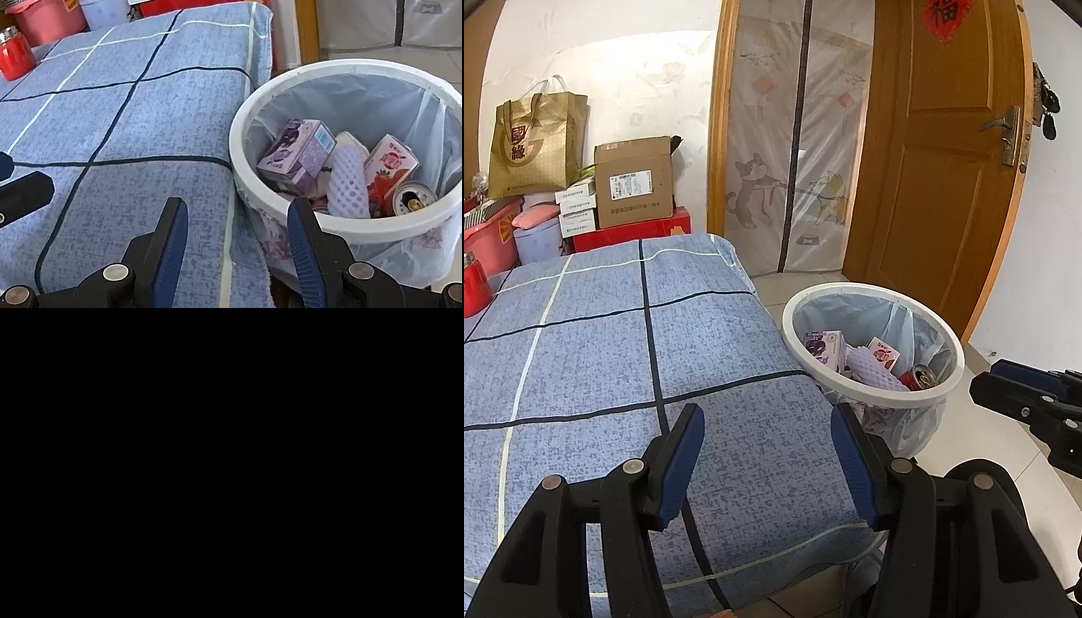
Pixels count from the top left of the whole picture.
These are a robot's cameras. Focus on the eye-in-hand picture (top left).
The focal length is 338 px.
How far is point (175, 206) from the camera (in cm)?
11.3
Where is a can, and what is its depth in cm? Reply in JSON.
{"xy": [416, 198], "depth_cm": 26.3}
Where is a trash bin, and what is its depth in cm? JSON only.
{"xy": [355, 225], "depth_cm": 21.2}
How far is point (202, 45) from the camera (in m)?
0.48
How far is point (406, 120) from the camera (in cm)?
35.9
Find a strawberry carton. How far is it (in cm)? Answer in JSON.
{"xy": [391, 164], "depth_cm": 34.0}
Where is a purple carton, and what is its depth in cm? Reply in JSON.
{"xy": [295, 151], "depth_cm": 33.4}
